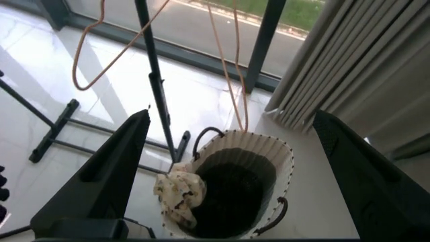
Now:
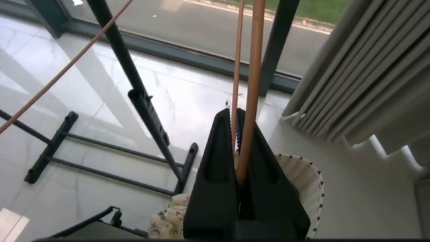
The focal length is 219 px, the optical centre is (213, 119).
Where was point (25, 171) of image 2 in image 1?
[29, 151]
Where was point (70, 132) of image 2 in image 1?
[72, 117]
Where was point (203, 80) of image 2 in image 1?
[195, 76]
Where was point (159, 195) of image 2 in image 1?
[153, 175]
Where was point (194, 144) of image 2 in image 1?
[187, 132]
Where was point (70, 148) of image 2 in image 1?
[71, 132]
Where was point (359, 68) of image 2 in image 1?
[325, 70]
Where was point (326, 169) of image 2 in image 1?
[301, 155]
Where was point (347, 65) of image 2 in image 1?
[316, 67]
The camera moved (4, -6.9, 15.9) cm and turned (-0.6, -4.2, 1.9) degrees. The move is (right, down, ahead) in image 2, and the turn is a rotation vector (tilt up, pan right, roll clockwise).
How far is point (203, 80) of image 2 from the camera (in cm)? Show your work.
In image 1: (195, 76)
Lens distortion: small
Corrected for the turn = (195, 76) rotated by (0.6, 4.2, -1.9) degrees = (210, 74)
Shift in x = 210 - 203 = 7 px, too small to triangulate
Depth by eye: about 130.9 cm
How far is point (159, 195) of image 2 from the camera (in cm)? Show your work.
In image 1: (153, 175)
Lens distortion: small
Corrected for the turn = (153, 175) rotated by (0.6, 4.2, -1.9) degrees = (172, 173)
Shift in y = 173 - 195 = -22 px
Pixels from centre = 173 - 119 = 54 px
Depth = (focal length * move down - pixels from centre * move ahead) / shift = (219 * (-6.9) - 54 * 15.9) / (-22) = (-1511.1 - 858.6) / (-22) = -2369.7 / (-22) = 107.7 cm
